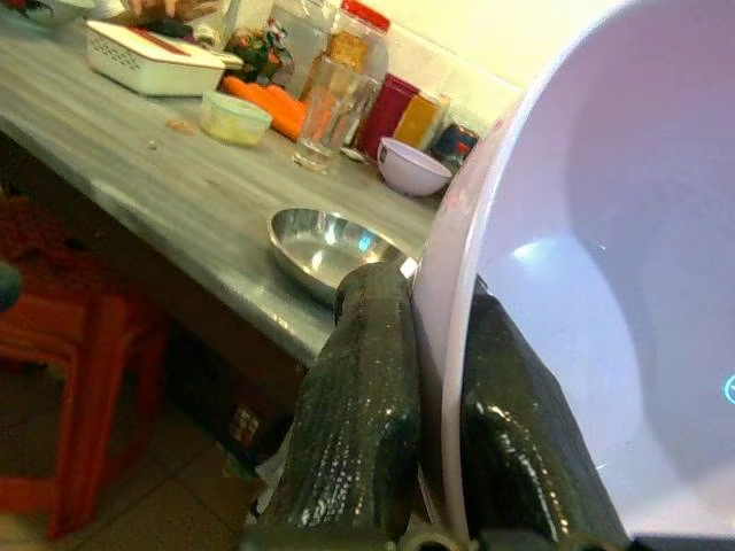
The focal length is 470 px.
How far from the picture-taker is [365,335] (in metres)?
0.065

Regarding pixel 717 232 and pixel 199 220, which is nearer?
pixel 717 232

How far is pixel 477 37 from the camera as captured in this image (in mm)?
894

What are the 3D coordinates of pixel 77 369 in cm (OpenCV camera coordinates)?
(-41.0, 14.4, 65.9)

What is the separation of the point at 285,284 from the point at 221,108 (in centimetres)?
33.3

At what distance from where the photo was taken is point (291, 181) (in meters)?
0.605

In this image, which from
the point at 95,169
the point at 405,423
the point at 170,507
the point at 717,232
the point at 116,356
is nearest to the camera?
the point at 405,423

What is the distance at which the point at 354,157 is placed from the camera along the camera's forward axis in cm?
85.9

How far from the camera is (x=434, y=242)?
75mm

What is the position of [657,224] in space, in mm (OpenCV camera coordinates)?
(88, -13, 140)

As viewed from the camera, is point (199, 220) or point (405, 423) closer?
point (405, 423)

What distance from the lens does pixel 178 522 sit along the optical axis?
87.4cm

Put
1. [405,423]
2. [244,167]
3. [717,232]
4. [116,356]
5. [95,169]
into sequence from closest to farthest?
[405,423] < [717,232] < [95,169] < [244,167] < [116,356]

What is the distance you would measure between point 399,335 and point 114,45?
0.690 meters

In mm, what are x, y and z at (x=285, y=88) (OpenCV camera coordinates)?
(-167, -369, 960)

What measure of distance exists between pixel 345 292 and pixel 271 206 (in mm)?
433

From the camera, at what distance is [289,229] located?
426 mm

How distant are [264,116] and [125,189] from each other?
300mm

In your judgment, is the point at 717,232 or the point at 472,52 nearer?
the point at 717,232

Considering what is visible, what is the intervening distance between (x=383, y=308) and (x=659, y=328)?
4.63 inches

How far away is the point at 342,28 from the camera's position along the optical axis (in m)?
0.900

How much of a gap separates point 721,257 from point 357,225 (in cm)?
34.7

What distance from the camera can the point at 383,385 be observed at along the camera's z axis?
58mm
